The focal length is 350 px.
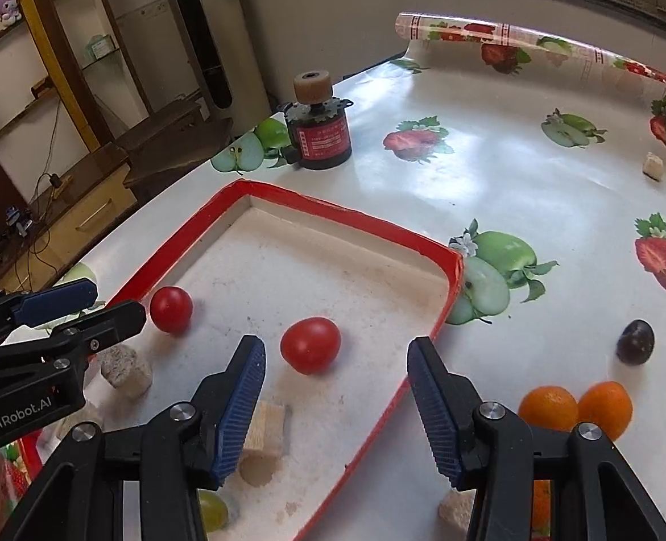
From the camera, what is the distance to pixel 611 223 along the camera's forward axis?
22.4 cm

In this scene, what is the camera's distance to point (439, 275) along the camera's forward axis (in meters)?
0.222

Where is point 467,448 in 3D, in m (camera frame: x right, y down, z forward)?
(0.032, 0.043, 0.071)

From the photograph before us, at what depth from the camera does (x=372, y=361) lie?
0.199 metres

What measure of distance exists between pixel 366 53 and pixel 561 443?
1.650m

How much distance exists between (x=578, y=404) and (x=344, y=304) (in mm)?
156

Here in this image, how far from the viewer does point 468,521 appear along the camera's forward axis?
11.6cm

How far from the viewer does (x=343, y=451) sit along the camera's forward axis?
0.557ft

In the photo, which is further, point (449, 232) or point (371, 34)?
point (371, 34)

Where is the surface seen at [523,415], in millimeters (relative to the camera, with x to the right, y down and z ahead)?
(94, 73, 145)

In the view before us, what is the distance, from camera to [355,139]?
1.160 ft

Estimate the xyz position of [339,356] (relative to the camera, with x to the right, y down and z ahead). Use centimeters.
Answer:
(0.4, 5.1, 20.5)

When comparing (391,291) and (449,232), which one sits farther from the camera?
(449,232)

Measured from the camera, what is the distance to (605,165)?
0.268m

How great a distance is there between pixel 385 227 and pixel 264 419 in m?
0.140

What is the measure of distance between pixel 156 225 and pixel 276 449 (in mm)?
236

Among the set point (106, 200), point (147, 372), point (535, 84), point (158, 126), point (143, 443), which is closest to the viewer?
point (143, 443)

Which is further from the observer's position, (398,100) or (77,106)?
(77,106)

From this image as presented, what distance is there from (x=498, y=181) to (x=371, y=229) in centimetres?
13.6

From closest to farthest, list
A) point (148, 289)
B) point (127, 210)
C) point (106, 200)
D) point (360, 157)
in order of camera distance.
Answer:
point (148, 289)
point (360, 157)
point (106, 200)
point (127, 210)

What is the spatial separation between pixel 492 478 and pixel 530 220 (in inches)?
9.35

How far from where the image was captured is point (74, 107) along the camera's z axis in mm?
1331

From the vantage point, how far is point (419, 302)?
0.714ft
